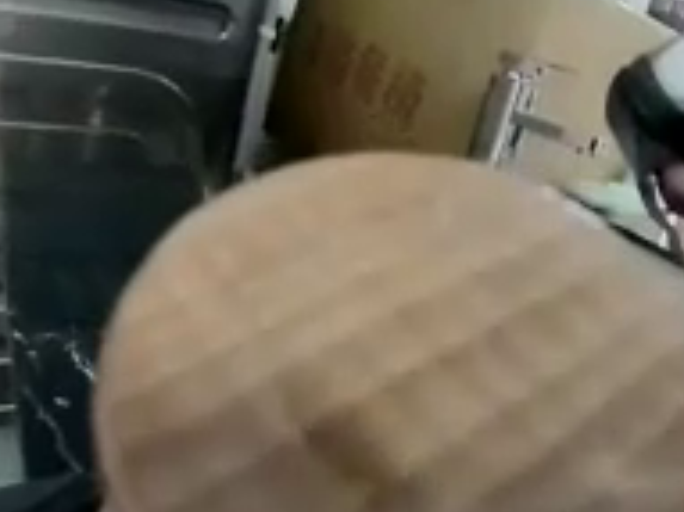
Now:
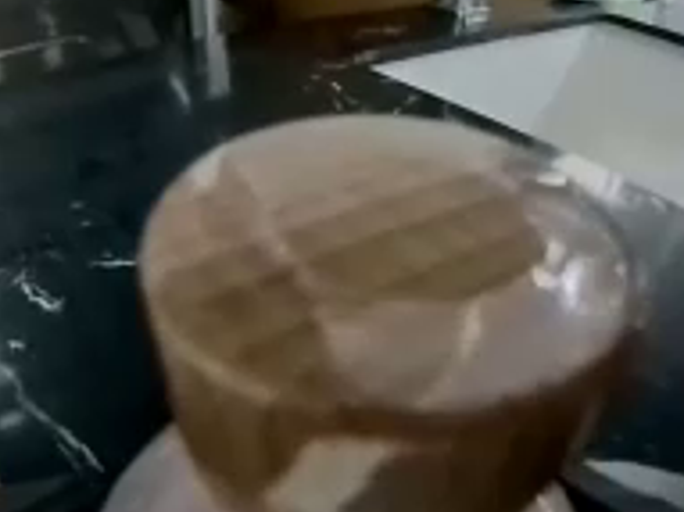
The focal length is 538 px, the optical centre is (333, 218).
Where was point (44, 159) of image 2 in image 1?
[101, 245]
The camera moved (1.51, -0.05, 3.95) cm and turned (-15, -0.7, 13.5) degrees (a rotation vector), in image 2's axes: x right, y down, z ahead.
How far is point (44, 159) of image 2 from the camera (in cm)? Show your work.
In image 1: (101, 245)
Lens distortion: too large to triangulate
Depth by eye: about 25.0 cm
